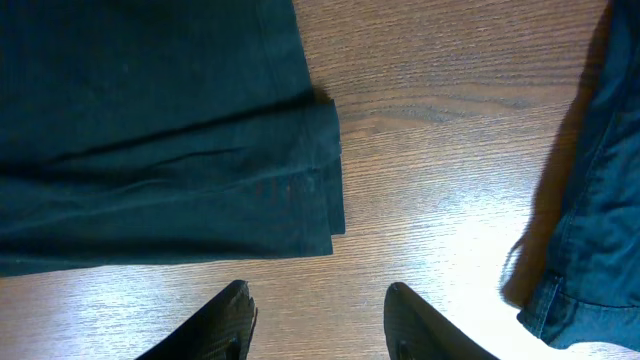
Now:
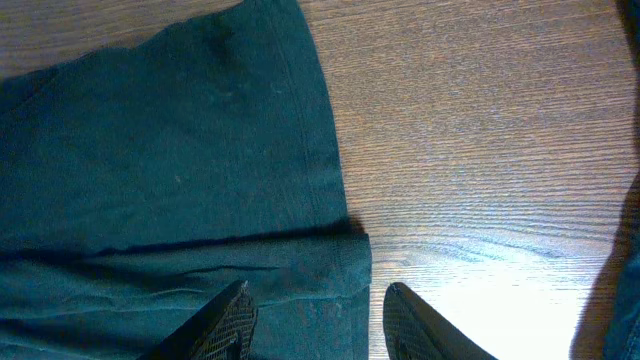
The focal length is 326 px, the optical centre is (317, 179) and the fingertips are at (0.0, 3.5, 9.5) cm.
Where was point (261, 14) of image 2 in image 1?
out of view
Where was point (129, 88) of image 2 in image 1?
out of view
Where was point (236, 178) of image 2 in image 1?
[189, 59]
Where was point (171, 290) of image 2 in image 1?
[139, 183]
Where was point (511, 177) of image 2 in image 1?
[478, 25]
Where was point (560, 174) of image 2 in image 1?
[528, 16]
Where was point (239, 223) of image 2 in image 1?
[199, 107]
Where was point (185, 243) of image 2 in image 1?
[145, 136]
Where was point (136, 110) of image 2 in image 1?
out of view
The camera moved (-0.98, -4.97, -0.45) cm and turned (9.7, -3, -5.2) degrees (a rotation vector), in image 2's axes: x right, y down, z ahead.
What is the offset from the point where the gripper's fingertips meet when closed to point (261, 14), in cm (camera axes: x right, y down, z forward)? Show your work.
Match in image 1: out of view, so can't triangulate
Depth ~ 22.5 cm
Right of the camera = (x - centre x) * depth / focal length = (261 - 317) * 22.5 / 326 = -3.9 cm
Down from the camera = (y - centre y) * depth / focal length = (14 - 179) * 22.5 / 326 = -11.4 cm
From the fingertips = (right, down, depth) - fingertips = (-3.9, -11.4, 22.5) - (0.0, 3.5, 9.5) = (-3.9, -14.9, 13.0) cm
Is that point where the fingertips would close? no
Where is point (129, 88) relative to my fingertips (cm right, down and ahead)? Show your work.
Match in image 1: out of view, so can't triangulate
Depth ~ 24.4 cm
Right of the camera ~ -14.2 cm
Down from the camera ~ -6.9 cm
From the fingertips = (right, down, depth) - fingertips = (-14.2, -6.9, 24.4) - (0.0, 3.5, 9.5) = (-14.2, -10.4, 14.9) cm
Is that point where the fingertips would close? no
